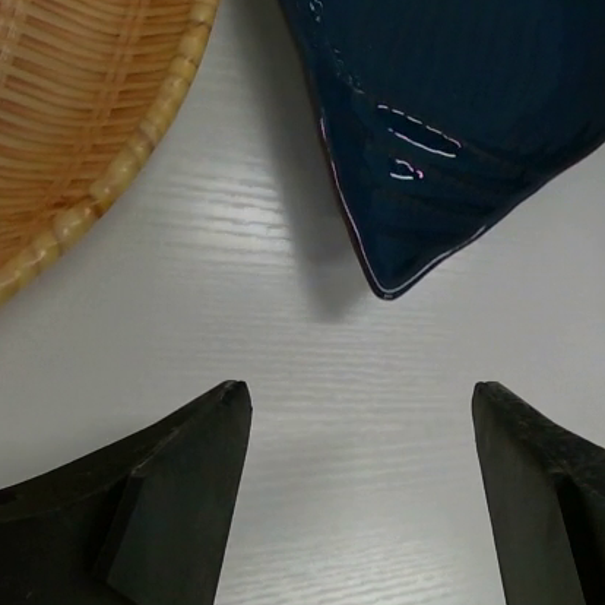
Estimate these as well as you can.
Q1. Assuming grippers parked at each side edge of the image and the closer one picks things up, will the left gripper pick up the woven plate at 50,78?
A1. yes

Q2. If I pad the canvas so the navy leaf-shaped plate at 462,85 ends up centred, which side needs no padding, right or left?
A2. left

